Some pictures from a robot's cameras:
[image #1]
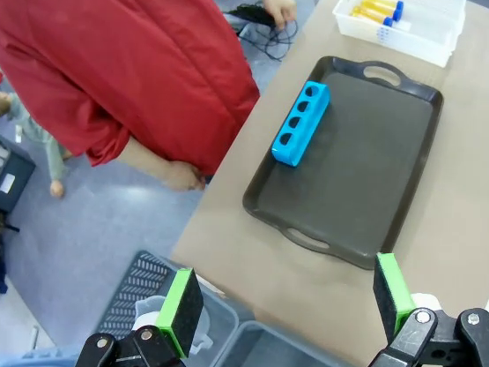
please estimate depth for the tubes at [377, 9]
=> 0.661 m.
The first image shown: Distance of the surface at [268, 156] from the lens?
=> 0.613 m.
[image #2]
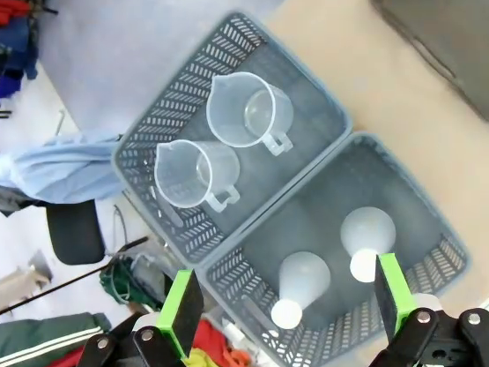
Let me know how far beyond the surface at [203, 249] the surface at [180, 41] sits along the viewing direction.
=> 1.055 m.
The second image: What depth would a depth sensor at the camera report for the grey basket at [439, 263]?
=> 0.380 m.
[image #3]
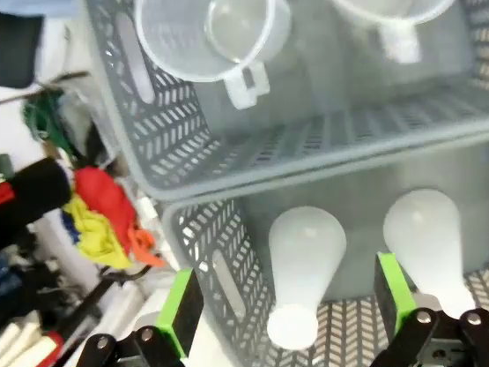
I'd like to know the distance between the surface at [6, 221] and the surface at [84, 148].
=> 0.517 m.
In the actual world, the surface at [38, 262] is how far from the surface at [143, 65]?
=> 2.475 m.
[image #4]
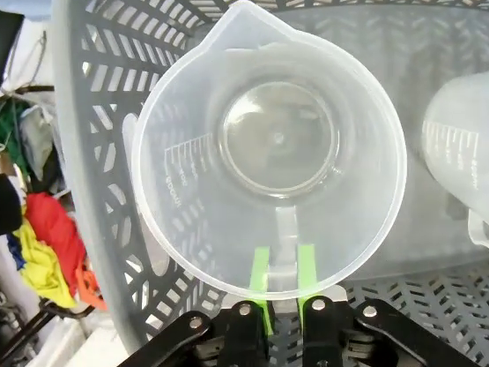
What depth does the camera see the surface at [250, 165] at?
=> 0.203 m.
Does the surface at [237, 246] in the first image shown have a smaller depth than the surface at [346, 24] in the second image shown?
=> No.
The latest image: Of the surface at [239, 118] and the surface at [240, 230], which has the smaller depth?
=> The surface at [240, 230].
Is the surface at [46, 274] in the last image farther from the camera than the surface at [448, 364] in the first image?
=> Yes.
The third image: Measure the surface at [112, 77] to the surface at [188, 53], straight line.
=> 0.066 m.
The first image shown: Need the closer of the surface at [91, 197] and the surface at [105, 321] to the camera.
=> The surface at [105, 321].
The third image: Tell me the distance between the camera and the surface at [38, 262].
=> 2.073 m.
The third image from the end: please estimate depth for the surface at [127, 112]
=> 1.735 m.
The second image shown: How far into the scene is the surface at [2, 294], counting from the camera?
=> 1.960 m.
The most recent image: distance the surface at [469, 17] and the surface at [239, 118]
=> 0.185 m.
